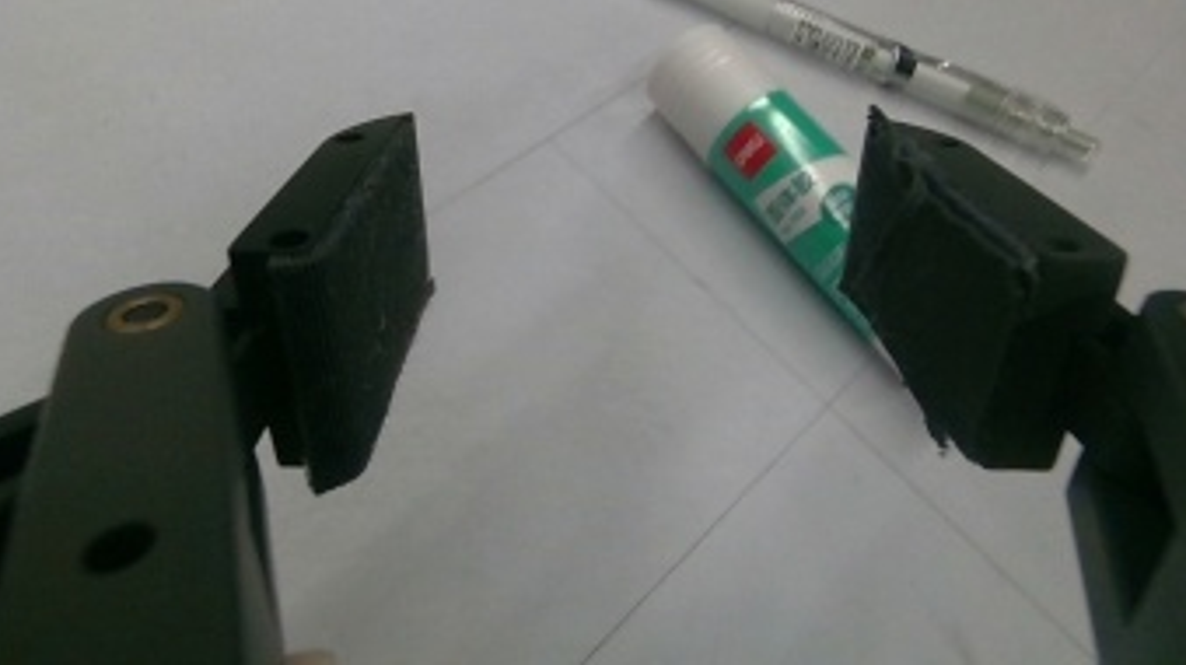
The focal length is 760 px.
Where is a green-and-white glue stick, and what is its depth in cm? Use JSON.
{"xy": [764, 148], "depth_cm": 16.9}
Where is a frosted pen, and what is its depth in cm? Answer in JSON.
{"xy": [1016, 113], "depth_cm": 20.7}
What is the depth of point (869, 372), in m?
0.17
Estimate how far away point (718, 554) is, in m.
0.14
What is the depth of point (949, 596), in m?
0.14
